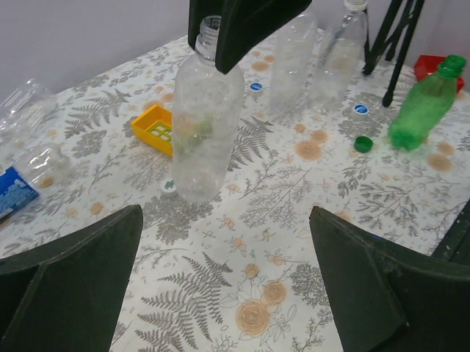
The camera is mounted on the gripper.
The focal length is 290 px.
If a robot mixed up left and right and fetched what it thought was the left one of the blue label seen at 17,193 and the small green cap seen at 363,144 in this image, which would it bring, the blue label seen at 17,193 or the small green cap seen at 363,144? The small green cap
Is the statement 'the small green cap seen at 363,144 is to the right of the gripper, as the camera sees it' true or false? True
If someone wrongly assumed the blue label seen at 17,193 and the bottle seen at 208,104 were equally far from the camera, would they overestimate or underestimate how big the bottle seen at 208,104 is compared with the blue label seen at 17,193? Overestimate
Which direction, left or right, would the blue label seen at 17,193 need to go to end up on the other side of the bottle seen at 208,104 as seen by the camera? Right
